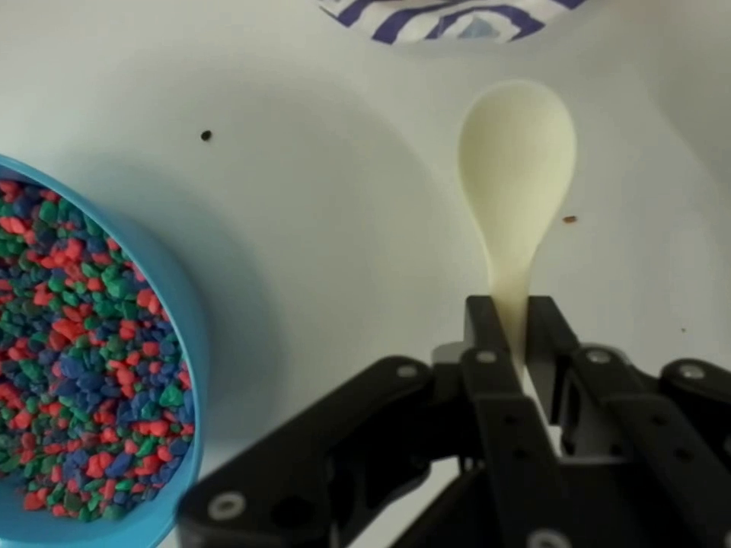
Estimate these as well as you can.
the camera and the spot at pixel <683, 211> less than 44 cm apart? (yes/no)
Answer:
yes
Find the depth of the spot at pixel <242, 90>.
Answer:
approx. 23 cm
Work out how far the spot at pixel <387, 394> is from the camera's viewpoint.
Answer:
approx. 11 cm
